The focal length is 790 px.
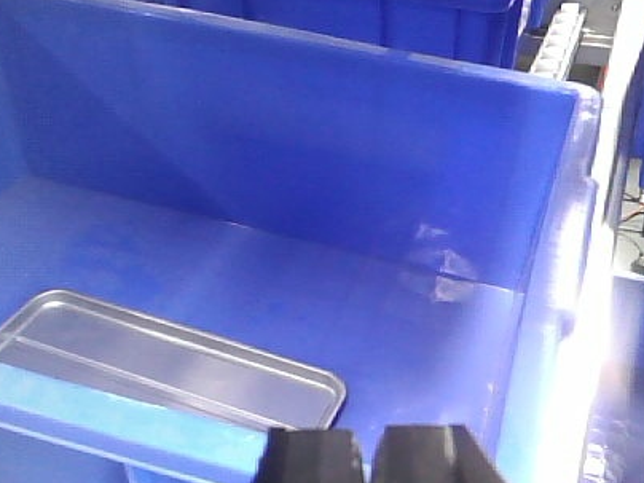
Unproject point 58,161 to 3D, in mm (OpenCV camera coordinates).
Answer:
(-218, -66, 669)

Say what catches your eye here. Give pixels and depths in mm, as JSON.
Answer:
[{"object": "blue box", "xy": [327, 101], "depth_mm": 547}, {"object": "silver tray", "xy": [160, 362], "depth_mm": 525}]

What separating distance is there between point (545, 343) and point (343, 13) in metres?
0.437

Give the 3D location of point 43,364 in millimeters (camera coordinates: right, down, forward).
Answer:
(-182, 81, 526)

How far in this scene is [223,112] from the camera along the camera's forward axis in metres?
0.588

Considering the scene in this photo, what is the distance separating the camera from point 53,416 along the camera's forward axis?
0.926 ft

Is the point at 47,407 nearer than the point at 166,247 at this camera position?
Yes

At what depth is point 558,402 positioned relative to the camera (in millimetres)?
283

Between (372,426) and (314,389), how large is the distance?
0.045 m

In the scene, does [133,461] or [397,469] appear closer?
[397,469]

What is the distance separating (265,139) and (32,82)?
19.6cm

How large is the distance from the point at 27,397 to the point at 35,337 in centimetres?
27.4

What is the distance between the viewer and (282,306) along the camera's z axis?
0.570 m

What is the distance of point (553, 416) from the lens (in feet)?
0.904

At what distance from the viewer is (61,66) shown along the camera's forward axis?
0.617 m

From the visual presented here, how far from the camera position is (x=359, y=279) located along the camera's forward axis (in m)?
0.591

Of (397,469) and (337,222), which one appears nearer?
(397,469)

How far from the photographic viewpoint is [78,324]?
55.6 centimetres
